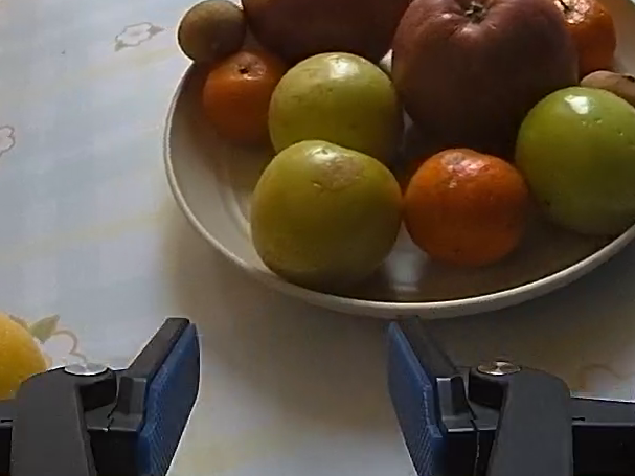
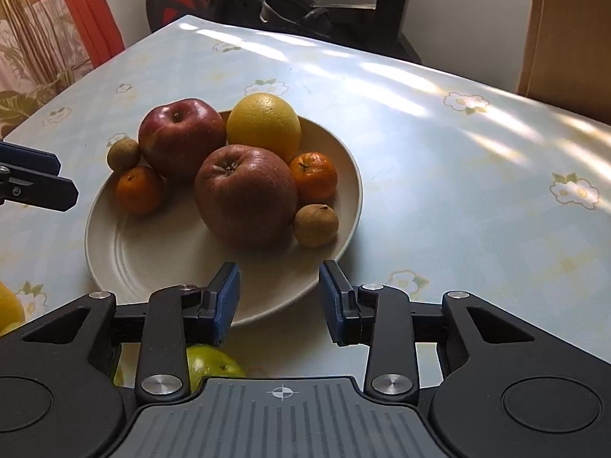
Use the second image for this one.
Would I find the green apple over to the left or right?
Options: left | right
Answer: left
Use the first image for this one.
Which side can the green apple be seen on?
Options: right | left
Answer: right
